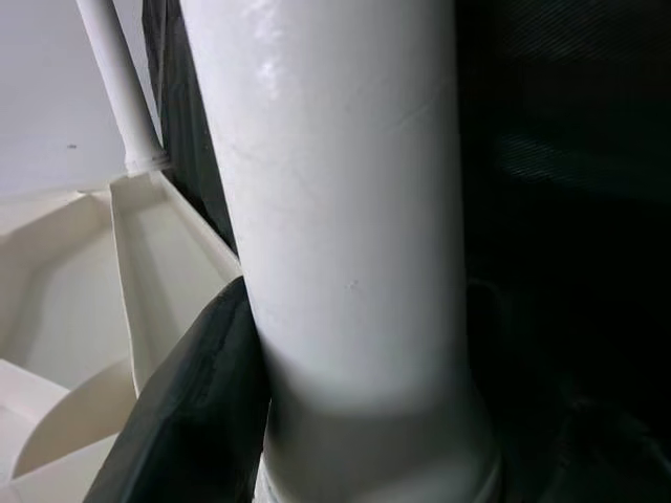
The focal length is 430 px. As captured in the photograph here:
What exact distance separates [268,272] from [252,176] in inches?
0.59

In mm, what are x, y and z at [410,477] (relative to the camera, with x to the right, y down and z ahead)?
(11, 36, 68)

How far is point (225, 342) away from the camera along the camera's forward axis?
0.066 m

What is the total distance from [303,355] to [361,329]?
0.035ft

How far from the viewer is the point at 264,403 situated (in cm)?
7.0

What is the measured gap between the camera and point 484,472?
7.2cm

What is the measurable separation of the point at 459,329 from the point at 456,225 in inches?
0.67

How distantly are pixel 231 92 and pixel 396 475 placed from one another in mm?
64

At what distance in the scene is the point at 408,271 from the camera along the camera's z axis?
0.063m

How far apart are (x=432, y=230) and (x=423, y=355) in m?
0.020

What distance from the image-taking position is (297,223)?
6.2cm

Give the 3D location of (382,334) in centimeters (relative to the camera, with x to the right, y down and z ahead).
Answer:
(0.6, 1.3, 6.4)

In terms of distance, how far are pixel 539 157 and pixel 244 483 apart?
79mm

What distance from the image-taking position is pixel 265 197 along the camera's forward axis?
0.063 m

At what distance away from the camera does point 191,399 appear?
5.8 centimetres

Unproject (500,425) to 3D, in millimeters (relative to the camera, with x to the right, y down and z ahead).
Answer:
(28, 31, 74)

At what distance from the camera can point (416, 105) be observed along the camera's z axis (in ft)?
0.189

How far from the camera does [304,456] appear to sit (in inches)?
2.86
